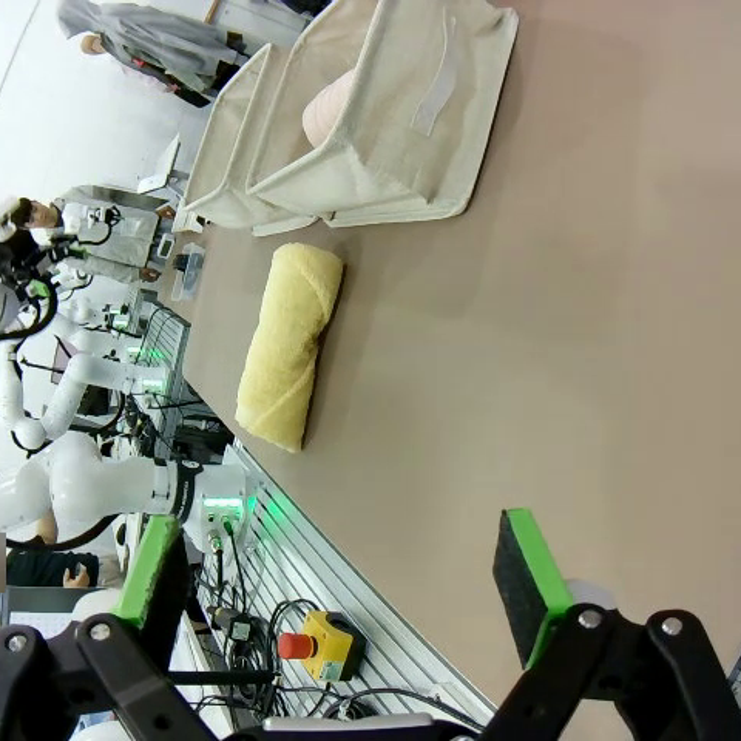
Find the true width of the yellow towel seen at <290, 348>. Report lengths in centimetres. ~7.2 cm
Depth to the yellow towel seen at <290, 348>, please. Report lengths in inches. ~23.0 in
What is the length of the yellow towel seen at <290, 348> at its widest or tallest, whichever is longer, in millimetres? ~213 mm
